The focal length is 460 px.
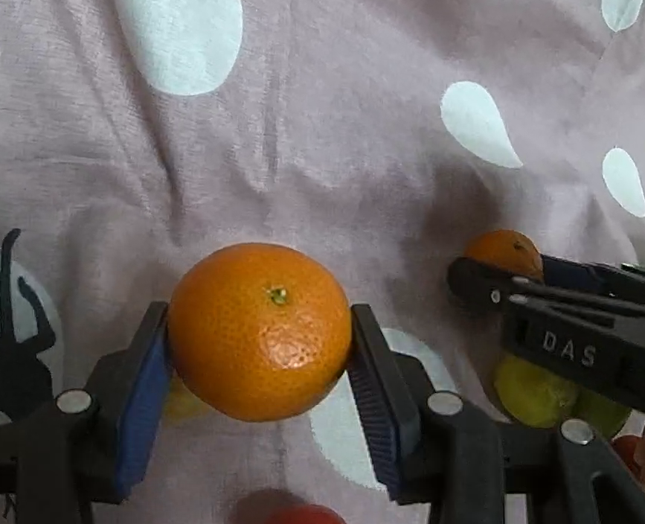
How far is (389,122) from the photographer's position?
0.216m

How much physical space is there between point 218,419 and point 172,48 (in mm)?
137

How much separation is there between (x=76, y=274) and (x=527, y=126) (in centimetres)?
29.7

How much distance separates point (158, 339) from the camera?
0.099 metres

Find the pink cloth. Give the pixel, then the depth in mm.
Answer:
(190, 13), 147 mm

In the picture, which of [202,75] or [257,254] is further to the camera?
[202,75]

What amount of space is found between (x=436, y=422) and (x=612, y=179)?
0.373 meters

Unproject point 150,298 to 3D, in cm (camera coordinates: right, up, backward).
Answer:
(-5.7, -1.3, -14.5)

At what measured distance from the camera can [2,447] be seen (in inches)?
2.48

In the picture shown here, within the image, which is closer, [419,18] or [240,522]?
[240,522]

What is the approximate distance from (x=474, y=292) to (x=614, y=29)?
0.828 feet

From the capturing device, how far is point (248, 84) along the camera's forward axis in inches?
6.75

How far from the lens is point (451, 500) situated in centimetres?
6.0

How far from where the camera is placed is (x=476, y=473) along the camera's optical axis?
65 mm

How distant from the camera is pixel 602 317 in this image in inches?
5.07

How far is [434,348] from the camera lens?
0.203m

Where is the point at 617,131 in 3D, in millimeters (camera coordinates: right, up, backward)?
(277, 107, -346)

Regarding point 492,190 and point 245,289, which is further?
point 492,190
